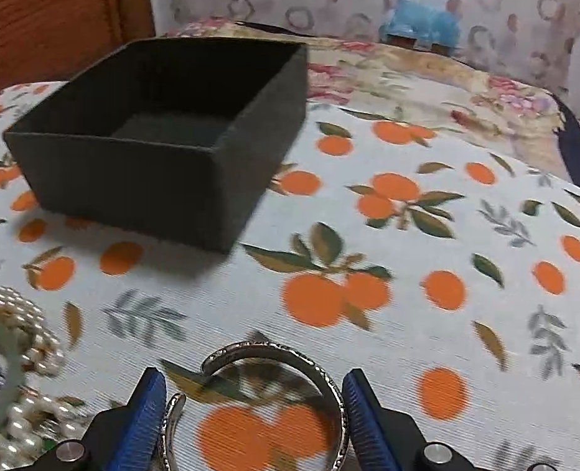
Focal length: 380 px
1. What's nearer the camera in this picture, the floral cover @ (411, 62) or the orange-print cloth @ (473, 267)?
orange-print cloth
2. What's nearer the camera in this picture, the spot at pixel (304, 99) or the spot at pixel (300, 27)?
spot at pixel (304, 99)
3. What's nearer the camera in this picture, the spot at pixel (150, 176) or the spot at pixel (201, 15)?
spot at pixel (150, 176)
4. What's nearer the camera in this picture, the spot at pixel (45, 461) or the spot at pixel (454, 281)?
spot at pixel (45, 461)
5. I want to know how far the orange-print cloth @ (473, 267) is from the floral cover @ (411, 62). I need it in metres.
1.154
